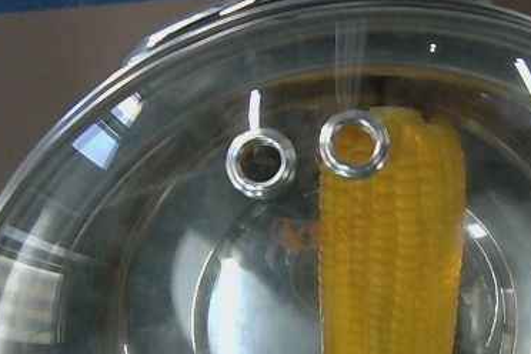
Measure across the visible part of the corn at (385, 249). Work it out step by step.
True size ≈ 4.7 cm
Opposite edges: (319, 249), (461, 249)
Size in the image = 461 - 319 = 142 px
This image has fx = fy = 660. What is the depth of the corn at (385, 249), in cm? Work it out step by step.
Distance from the camera = focal length × true size / size in the image = 660 × 4.7 / 142 = 21.8 cm
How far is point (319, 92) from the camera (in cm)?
18.5
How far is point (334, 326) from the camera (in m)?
0.222
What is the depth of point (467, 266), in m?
0.264
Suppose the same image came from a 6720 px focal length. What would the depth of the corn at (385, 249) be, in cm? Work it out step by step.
Distance from the camera = focal length × true size / size in the image = 6720 × 4.7 / 142 = 222.4 cm
